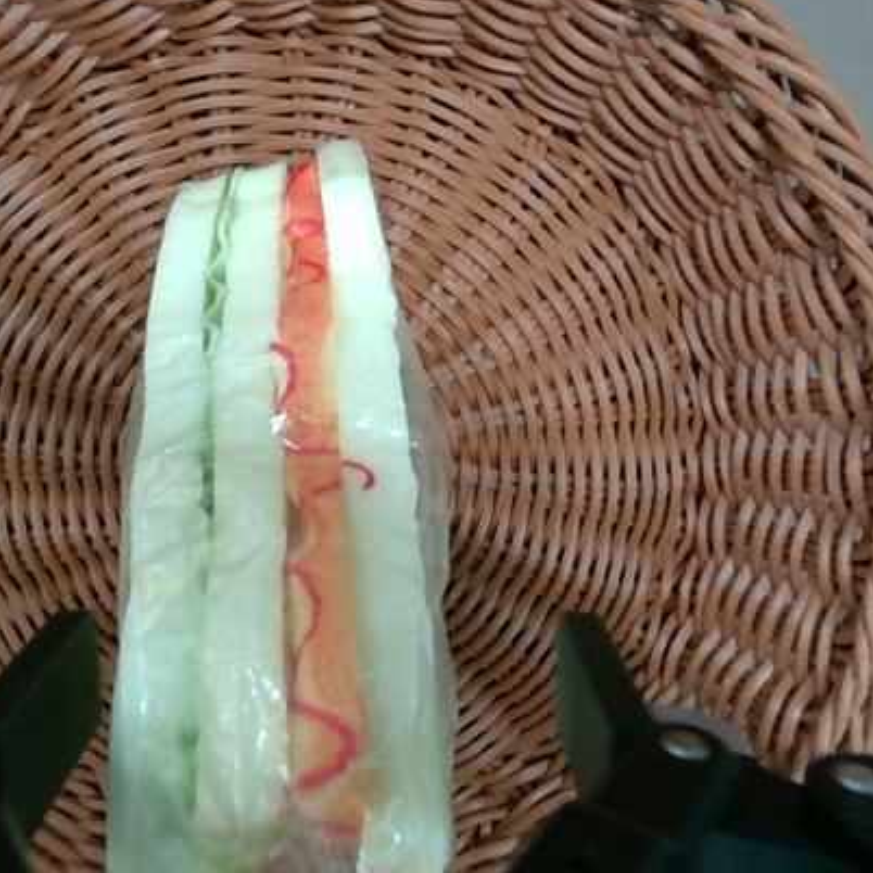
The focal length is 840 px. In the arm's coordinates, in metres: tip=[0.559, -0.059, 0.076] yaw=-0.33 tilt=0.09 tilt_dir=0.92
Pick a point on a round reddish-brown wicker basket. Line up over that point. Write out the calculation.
Round reddish-brown wicker basket: at (674, 307)
Going straight down, the gripper lands at: (334, 632)
Offset right in the image ≈ 0.088 m
Offset up in the image ≈ 0.062 m
Image right, in the arm's axes = (cos(yaw), sin(yaw)) = (cos(-0.33), sin(-0.33)) = (0.946, -0.324)
Image up, in the arm's axes = (-sin(yaw), cos(yaw)) = (0.324, 0.946)
Move = offset right × image right + offset up × image up = 0.088 × (0.946, -0.324) + 0.062 × (0.324, 0.946) = (0.103, 0.030) m
New position = tip + move = (0.559, -0.059) + (0.103, 0.030) = (0.662, -0.029) m
Distance to move = √(0.103² + 0.030²) = 0.107 m
Lined up to begin with (within 0.02 m)? 0.107 ≥ 0.02, so no
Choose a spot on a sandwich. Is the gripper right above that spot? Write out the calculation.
Sandwich: at (283, 546)
Going straight down, the gripper lands at: (334, 632)
Offset right in the image ≈ -0.007 m
Offset up in the image ≈ 0.025 m
Image right, in the arm's axes = (cos(yaw), sin(yaw)) = (cos(-0.33), sin(-0.33)) = (0.946, -0.324)
Image up, in the arm's axes = (-sin(yaw), cos(yaw)) = (0.324, 0.946)
Move = offset right × image right + offset up × image up = -0.007 × (0.946, -0.324) + 0.025 × (0.324, 0.946) = (0.001, 0.026) m
New position = tip + move = (0.559, -0.059) + (0.001, 0.026) = (0.560, -0.033) m
Distance to move = √(0.001² + 0.026²) = 0.026 m
Lined up (within 0.02 m)? 0.026 ≥ 0.02, so no
